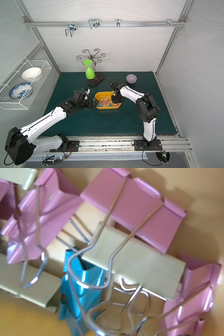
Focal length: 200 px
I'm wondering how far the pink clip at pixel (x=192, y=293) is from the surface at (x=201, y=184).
5.9 cm

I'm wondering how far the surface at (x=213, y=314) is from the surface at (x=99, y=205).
9.3 cm

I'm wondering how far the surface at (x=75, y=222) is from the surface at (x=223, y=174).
9.3 cm

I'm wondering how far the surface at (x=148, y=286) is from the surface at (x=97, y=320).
5.8 cm

